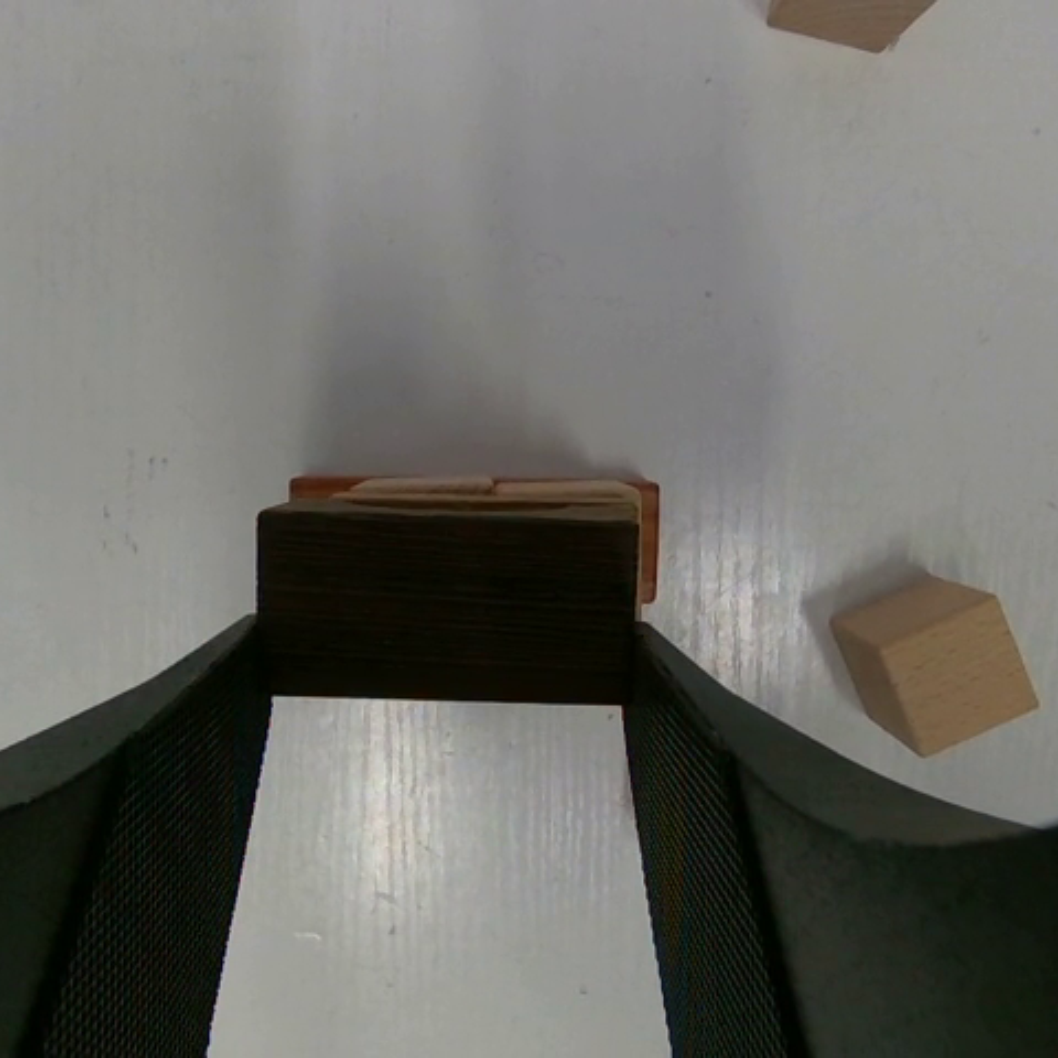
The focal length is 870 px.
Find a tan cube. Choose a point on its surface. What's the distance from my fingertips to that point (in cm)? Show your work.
Where the fingertips would meet: pixel (447, 637), depth ≈ 14.9 cm
Tan cube: pixel (933, 660), depth ≈ 19.6 cm
Forward = object depth - fingertip depth = 19.6 - 14.9 = 4.7 cm
Right of the fingertips ≈ 10.9 cm
Down from the fingertips ≈ 1.1 cm
Straight-line distance = √(forward² + right² + down²) = √(4.7² + 10.9² + 1.1²) = 11.9 cm
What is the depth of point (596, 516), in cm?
13.7
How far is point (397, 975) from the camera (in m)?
0.238
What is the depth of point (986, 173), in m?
0.211
